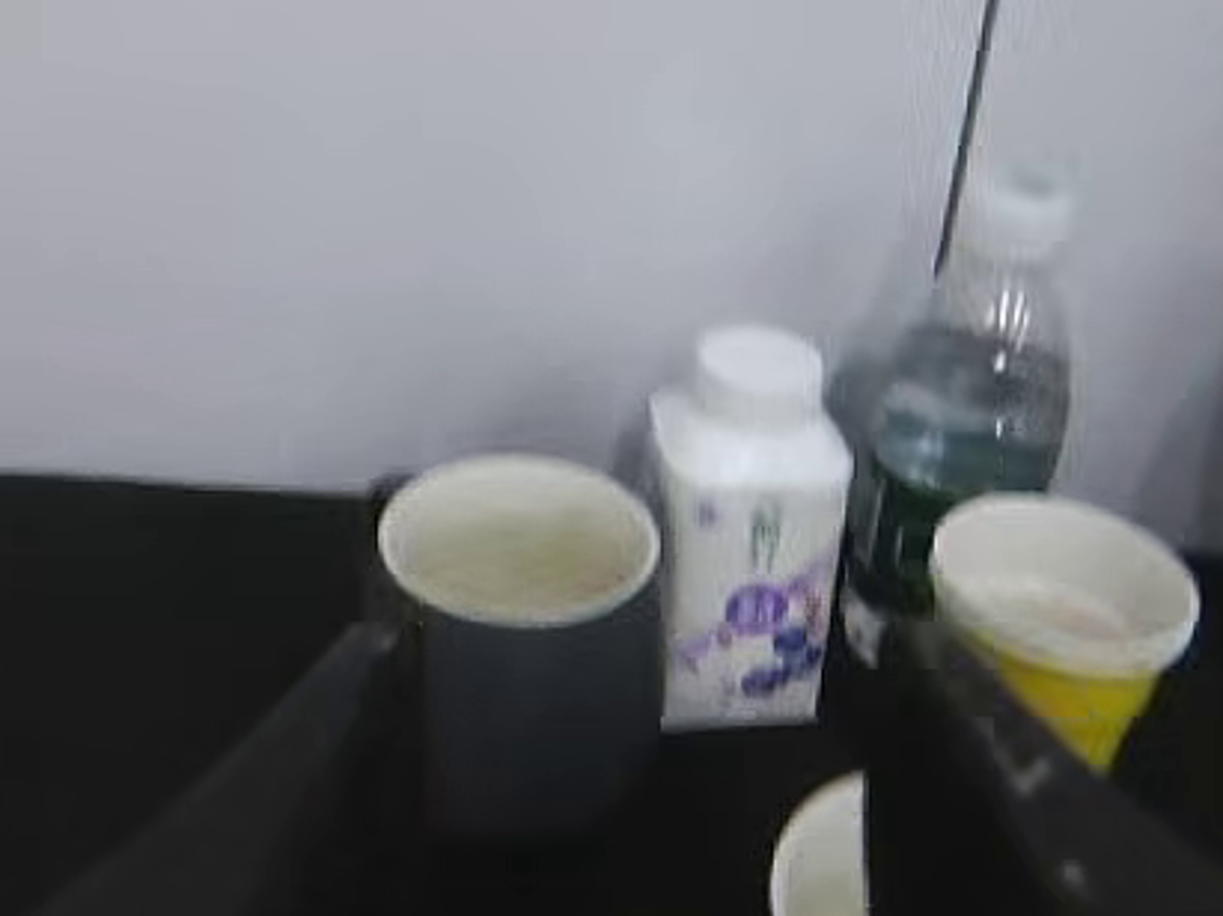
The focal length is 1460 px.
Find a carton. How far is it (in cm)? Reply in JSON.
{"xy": [751, 524], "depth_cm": 43.8}
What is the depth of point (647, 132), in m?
0.516
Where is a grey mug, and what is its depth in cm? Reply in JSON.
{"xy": [516, 637], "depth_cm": 37.8}
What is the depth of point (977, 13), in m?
0.495
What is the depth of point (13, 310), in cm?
55.0
